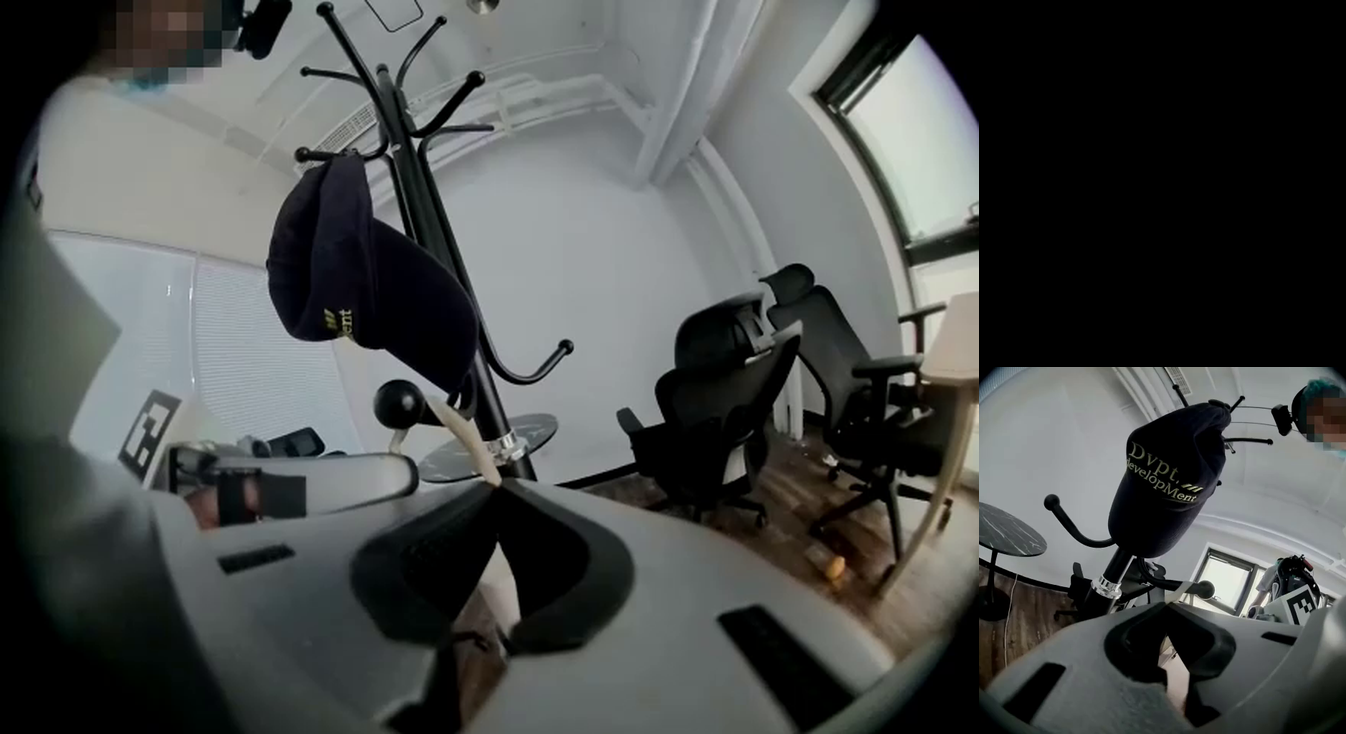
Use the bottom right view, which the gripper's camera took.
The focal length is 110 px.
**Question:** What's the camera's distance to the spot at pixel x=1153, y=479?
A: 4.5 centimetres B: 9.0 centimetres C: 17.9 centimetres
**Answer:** B

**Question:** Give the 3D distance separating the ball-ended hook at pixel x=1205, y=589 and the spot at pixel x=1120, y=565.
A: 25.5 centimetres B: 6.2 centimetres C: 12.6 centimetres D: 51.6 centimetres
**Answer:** C

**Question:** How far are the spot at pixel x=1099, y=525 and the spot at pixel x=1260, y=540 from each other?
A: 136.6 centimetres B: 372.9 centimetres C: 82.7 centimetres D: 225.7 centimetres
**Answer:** D

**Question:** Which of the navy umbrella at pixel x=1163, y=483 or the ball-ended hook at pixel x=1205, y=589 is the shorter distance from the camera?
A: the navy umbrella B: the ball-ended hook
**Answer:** A

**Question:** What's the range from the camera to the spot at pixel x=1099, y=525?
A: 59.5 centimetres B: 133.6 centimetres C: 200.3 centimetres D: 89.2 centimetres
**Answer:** B

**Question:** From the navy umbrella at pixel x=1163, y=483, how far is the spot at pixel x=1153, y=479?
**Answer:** 1.0 centimetres

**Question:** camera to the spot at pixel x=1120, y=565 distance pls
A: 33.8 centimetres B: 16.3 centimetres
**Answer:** B

